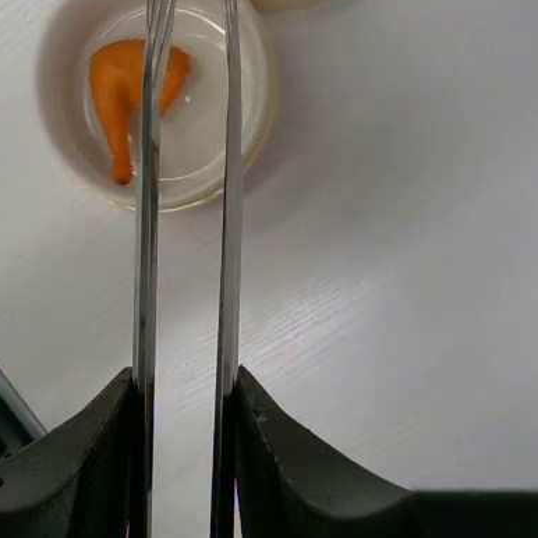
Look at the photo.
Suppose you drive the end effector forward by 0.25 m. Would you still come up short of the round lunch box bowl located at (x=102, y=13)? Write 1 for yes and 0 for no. 0
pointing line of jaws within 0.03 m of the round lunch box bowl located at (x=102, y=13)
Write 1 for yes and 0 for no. 0
